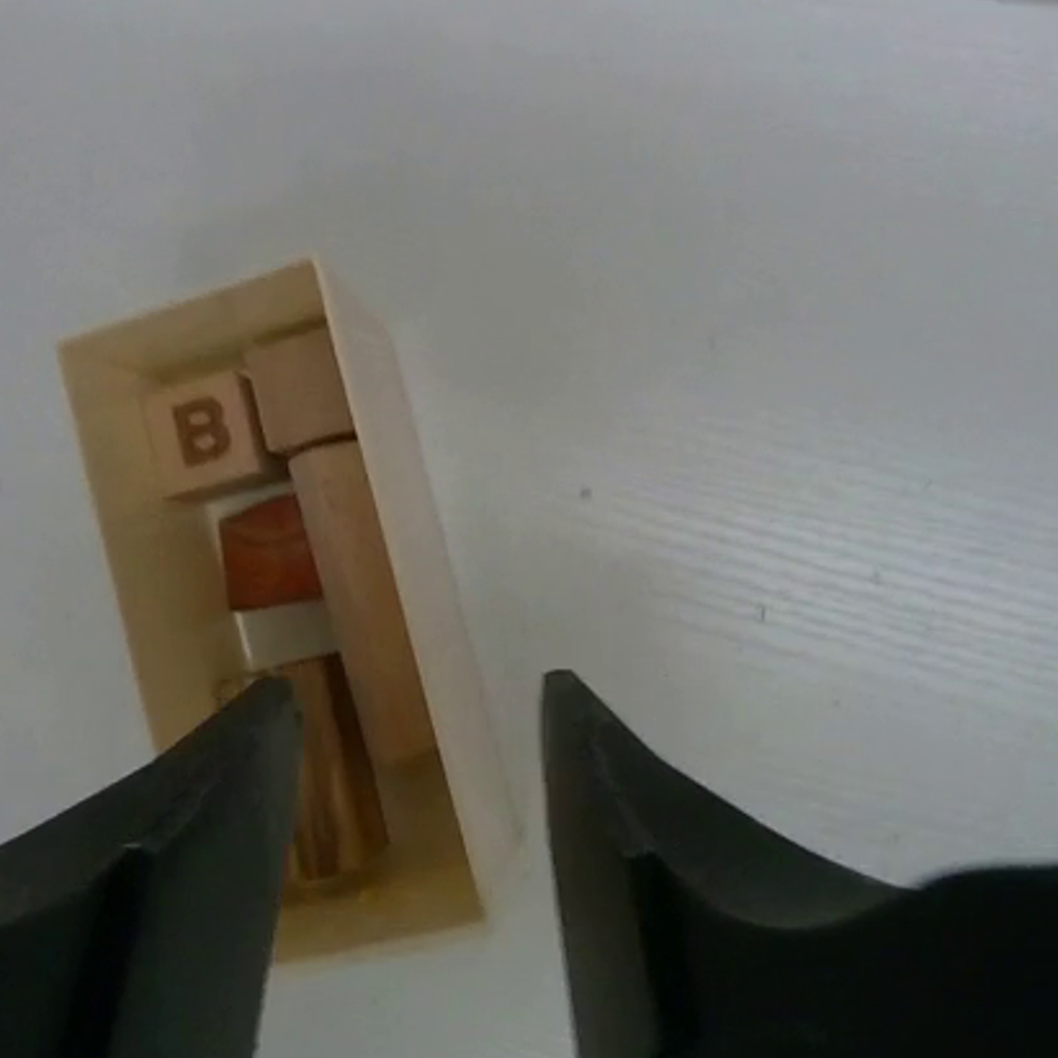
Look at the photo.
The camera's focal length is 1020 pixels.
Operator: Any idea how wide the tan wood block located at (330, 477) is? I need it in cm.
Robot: Close to 2.0 cm.
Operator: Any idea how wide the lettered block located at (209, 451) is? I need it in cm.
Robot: Close to 3.2 cm.
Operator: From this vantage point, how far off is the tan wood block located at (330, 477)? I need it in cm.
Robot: It's about 28.6 cm away.
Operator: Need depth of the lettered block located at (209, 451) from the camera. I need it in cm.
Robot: I'd say 29.1 cm.
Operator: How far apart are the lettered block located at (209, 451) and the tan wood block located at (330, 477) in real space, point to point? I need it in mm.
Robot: It comes to 36 mm.
